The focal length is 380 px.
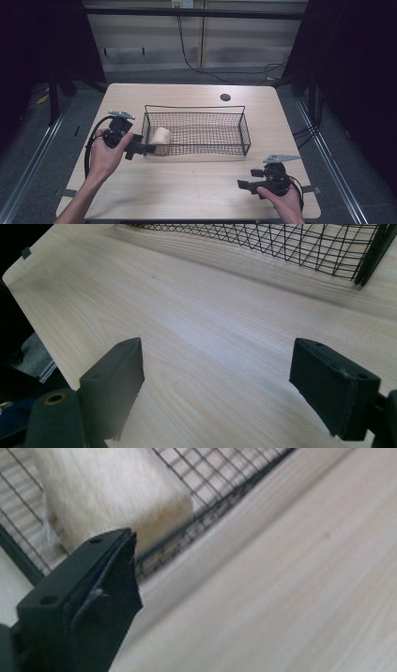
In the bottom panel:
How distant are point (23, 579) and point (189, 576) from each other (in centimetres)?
9.3

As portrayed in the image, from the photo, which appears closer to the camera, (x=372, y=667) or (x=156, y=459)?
(x=156, y=459)

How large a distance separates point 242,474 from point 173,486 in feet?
0.35

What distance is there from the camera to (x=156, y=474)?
0.592 feet

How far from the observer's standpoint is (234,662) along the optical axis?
23.3 centimetres

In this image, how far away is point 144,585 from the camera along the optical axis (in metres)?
0.23

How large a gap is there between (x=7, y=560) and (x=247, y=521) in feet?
0.49

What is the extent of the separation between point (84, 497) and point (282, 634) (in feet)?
0.49

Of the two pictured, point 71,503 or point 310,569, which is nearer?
point 71,503

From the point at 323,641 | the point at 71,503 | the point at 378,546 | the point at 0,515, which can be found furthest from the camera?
the point at 378,546

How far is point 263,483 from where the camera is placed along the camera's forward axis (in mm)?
276

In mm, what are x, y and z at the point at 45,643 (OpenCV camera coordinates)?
(-26, 14, 69)

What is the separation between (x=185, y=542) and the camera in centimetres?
24.7

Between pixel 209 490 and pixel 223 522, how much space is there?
0.085 feet

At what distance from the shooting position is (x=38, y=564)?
0.727 feet

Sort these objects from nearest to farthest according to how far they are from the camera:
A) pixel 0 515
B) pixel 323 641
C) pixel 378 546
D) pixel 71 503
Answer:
pixel 71 503 → pixel 0 515 → pixel 323 641 → pixel 378 546

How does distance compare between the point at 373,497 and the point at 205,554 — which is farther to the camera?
the point at 373,497

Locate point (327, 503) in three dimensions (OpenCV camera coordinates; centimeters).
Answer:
(10.2, -4.4, 28.6)

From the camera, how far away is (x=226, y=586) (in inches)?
9.67

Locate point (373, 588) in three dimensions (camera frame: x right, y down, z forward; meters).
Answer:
(0.132, 0.022, 0.274)

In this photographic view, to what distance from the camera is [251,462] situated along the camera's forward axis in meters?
0.28

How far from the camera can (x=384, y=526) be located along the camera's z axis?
295 millimetres

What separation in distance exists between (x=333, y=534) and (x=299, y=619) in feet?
0.24
